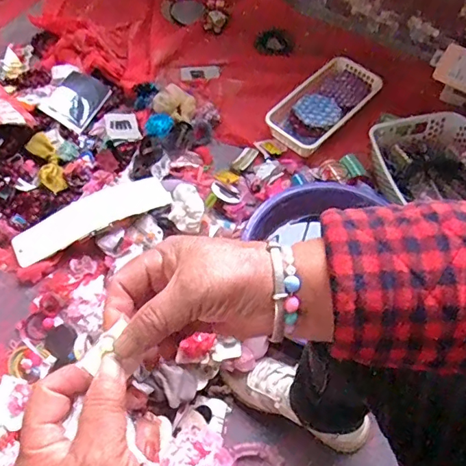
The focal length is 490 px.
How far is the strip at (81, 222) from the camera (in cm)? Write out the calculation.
Opposite edges: (13, 250), (162, 184)
Real size ≈ 30.2 cm
Size in pixels = √((162 − 13)² + (250 − 184)²) = 163 px
Depth = focal length × real size ÷ size in pixels = 490 × 30.2 ÷ 163 = 90.8 cm
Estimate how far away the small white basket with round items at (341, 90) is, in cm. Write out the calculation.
Opposite edges: (280, 142), (362, 65)
Real size ≈ 24.5 cm
Size in pixels = √((362 − 280)² + (142 − 65)²) = 112 px
Depth = focal length × real size ÷ size in pixels = 490 × 24.5 ÷ 112 = 107.2 cm
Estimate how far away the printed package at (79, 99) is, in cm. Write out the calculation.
Opposite edges: (93, 77), (59, 123)
Real size ≈ 12.7 cm
Size in pixels = √((93 − 59)² + (123 − 77)²) = 57 px
Depth = focal length × real size ÷ size in pixels = 490 × 12.7 ÷ 57 = 109.2 cm
